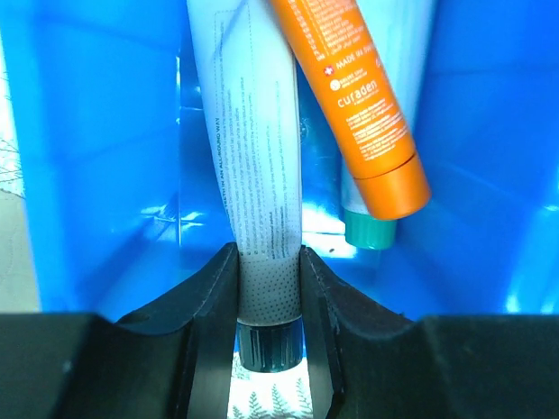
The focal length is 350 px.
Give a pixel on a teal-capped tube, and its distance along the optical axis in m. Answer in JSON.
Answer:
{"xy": [371, 227], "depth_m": 0.181}

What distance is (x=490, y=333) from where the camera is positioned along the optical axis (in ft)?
0.11

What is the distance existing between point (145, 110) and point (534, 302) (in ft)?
0.52

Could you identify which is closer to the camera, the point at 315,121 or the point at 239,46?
the point at 239,46

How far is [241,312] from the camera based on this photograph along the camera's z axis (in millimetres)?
134

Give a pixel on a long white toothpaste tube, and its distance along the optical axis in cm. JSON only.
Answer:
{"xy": [258, 171], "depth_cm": 12.6}

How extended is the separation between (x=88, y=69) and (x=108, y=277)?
0.239ft

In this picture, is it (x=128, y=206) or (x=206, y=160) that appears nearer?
(x=128, y=206)

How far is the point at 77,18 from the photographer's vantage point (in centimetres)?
9.9

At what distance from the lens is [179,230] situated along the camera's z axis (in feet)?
0.70

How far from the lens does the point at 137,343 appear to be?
0.04 metres

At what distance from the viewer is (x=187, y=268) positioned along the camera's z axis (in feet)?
0.73

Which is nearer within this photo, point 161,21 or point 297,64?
point 297,64

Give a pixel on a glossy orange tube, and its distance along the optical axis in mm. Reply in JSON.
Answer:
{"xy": [352, 91], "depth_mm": 125}

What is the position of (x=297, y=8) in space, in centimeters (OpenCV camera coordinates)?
(0.6, -6.5, 11.4)

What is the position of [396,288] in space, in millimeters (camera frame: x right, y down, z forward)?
(64, 44, 194)

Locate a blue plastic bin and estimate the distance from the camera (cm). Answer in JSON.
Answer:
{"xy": [92, 153], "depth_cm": 11.3}

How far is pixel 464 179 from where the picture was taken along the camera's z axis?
0.437 ft

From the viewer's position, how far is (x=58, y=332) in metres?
0.03

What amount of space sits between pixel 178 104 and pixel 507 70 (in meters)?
0.15

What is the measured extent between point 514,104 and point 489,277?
54 millimetres
